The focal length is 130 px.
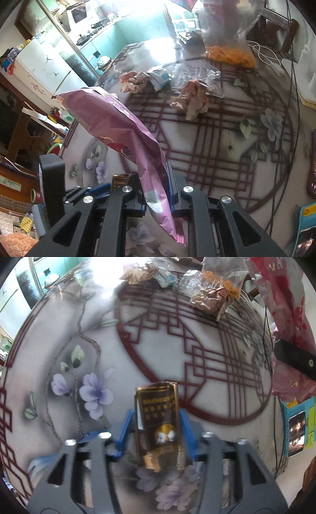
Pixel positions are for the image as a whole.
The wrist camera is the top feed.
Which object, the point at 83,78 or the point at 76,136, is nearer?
the point at 76,136

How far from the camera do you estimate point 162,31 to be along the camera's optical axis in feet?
6.461

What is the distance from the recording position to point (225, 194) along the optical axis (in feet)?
0.550

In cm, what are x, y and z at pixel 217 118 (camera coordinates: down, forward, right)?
(-2.1, 23.7, 12.0)

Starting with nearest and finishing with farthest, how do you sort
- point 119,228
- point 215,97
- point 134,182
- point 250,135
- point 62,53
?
point 119,228, point 134,182, point 250,135, point 215,97, point 62,53

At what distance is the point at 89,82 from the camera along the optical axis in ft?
5.810

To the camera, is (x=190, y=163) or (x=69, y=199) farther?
(x=190, y=163)

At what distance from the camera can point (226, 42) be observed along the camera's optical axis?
270 millimetres

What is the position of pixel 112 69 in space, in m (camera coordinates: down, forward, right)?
(-0.255, 0.477, -0.196)

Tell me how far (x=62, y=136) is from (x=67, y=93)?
86.9 centimetres

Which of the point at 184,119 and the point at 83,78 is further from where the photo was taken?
the point at 83,78

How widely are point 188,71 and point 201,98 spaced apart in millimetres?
99

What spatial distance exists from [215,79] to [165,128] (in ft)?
0.612

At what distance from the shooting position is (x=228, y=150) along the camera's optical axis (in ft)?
0.661

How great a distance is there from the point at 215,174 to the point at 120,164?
18.7 centimetres

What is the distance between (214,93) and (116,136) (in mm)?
258

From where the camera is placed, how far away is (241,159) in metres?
0.185

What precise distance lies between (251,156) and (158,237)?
0.224 metres

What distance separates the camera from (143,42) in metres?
0.537

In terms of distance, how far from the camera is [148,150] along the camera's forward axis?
0.302 ft

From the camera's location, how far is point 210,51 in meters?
0.311

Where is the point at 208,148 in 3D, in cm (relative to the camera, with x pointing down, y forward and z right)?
(3.6, 21.5, 9.2)

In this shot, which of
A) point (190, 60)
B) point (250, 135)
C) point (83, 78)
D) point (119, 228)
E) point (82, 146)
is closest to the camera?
point (119, 228)
